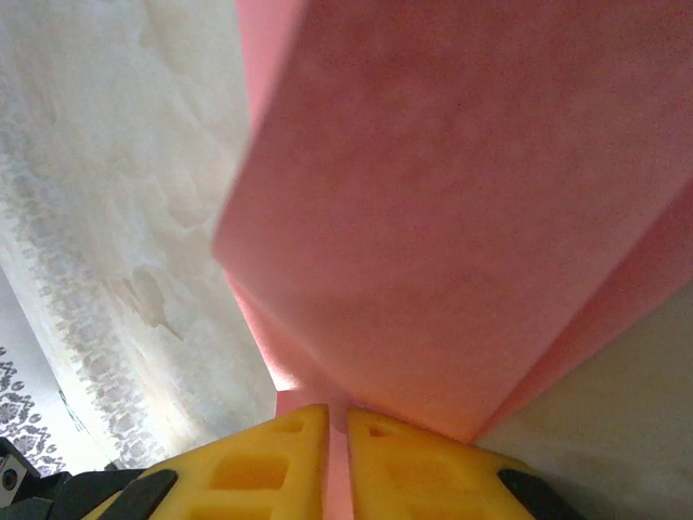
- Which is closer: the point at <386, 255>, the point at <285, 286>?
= point at <386, 255>
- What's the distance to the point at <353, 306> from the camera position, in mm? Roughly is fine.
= 76
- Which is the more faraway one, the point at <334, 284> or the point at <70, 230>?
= point at <70, 230>
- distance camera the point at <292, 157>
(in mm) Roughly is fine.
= 73
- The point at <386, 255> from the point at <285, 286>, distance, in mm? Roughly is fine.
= 30
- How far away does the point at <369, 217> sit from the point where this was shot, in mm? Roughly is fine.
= 65
